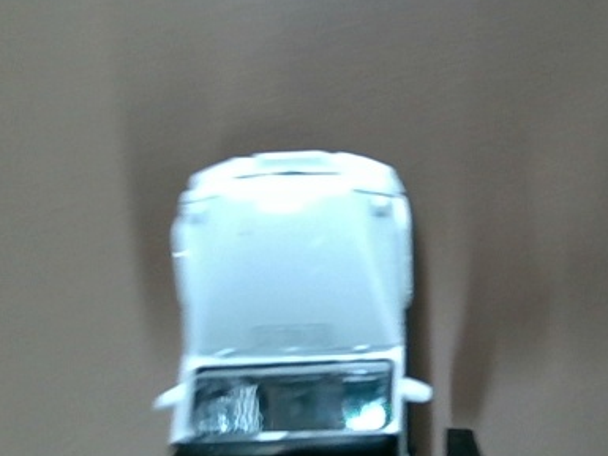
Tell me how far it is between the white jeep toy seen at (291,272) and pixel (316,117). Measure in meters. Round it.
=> A straight line from the white jeep toy seen at (291,272) to pixel (316,117) would be 0.05 meters long.
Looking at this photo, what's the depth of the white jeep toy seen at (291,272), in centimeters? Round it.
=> In camera coordinates, the white jeep toy seen at (291,272) has a depth of 12 centimeters.
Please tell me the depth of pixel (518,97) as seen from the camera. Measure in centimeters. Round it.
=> Pixel (518,97) sits 14 centimeters from the camera.
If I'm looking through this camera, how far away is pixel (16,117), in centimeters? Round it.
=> Seen from the camera, pixel (16,117) lies at a depth of 16 centimeters.
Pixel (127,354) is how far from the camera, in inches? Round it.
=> Relative to the camera, pixel (127,354) sits at a depth of 7 inches.
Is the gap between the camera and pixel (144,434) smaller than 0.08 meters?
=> No
